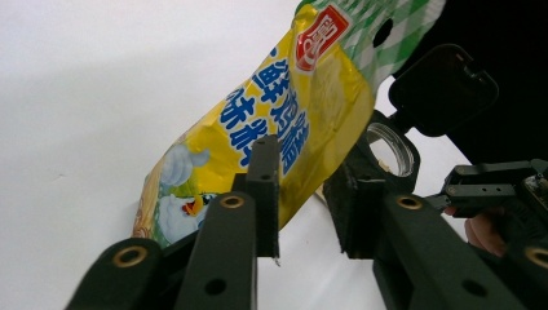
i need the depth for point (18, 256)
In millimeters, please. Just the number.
163
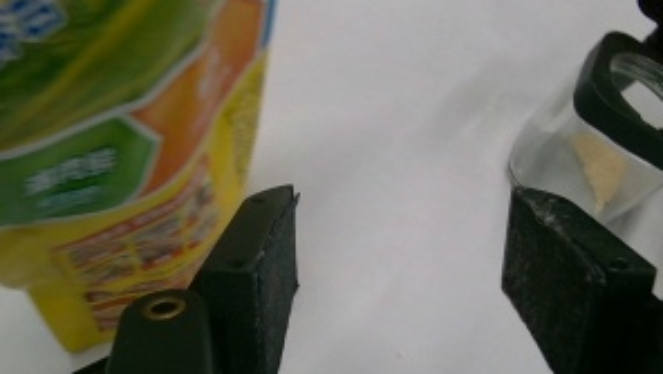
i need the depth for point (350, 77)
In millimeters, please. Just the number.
318
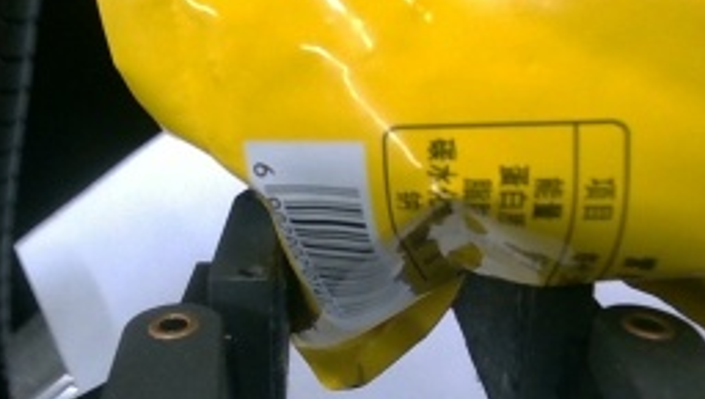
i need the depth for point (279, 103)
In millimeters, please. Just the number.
62
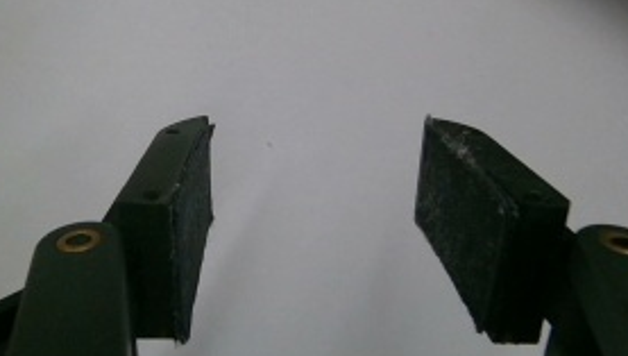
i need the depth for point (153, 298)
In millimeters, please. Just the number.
77
